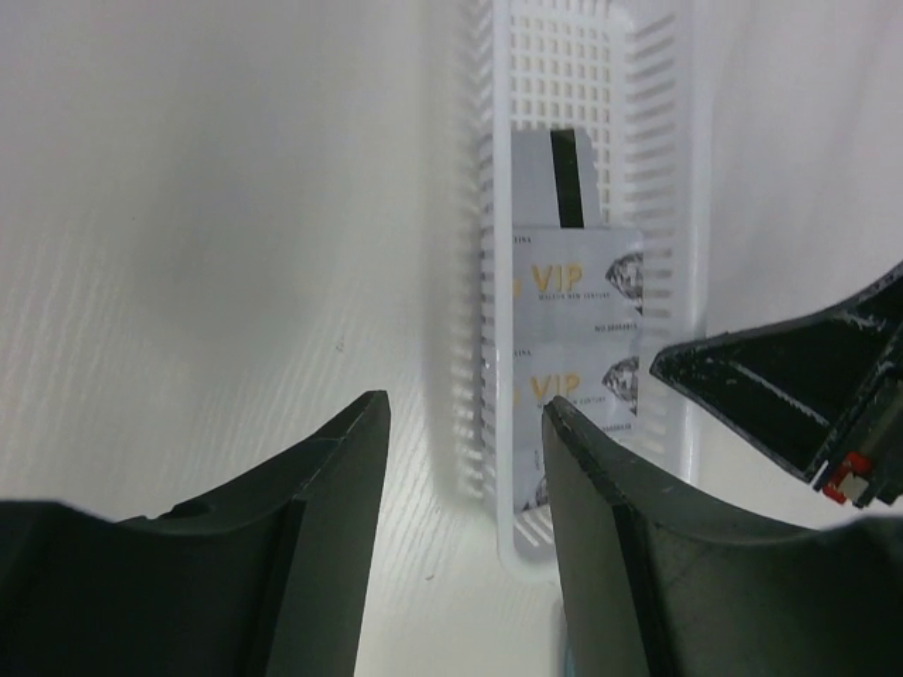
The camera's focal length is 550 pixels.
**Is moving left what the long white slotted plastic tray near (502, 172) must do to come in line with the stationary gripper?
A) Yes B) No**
A) Yes

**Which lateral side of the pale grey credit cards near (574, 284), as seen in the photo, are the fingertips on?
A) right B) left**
B) left

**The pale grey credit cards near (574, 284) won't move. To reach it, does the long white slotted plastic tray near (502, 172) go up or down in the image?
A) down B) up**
A) down

